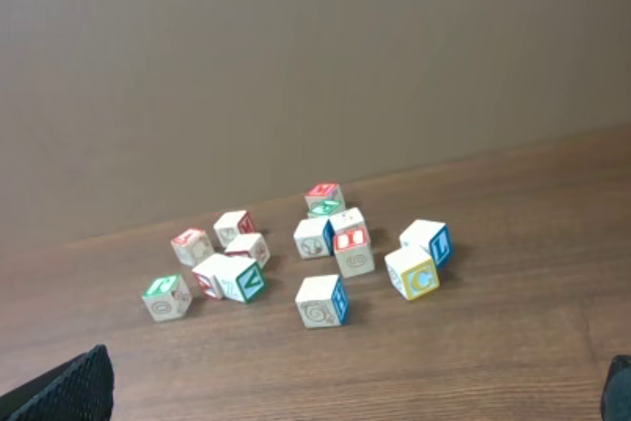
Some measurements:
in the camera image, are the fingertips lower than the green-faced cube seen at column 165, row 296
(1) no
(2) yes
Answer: 2
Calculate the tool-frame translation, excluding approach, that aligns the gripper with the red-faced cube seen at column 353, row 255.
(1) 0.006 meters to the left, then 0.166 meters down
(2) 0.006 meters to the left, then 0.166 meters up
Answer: 1
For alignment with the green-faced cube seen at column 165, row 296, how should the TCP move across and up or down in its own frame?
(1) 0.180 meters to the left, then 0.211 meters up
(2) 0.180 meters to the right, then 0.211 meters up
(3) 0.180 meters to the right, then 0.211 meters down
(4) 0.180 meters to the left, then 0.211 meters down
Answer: 4
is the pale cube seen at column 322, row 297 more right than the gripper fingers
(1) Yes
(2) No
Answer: 2
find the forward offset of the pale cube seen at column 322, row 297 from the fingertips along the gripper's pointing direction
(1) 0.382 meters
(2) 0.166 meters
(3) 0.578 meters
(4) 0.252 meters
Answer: 4
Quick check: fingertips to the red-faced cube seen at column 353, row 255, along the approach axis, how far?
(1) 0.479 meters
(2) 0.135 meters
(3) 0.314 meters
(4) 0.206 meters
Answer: 3
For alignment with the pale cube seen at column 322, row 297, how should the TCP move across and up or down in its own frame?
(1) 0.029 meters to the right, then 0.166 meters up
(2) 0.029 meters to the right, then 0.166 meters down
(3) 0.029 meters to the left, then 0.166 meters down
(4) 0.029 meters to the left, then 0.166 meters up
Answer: 3
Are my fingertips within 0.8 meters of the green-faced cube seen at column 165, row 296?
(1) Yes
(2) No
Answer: 1
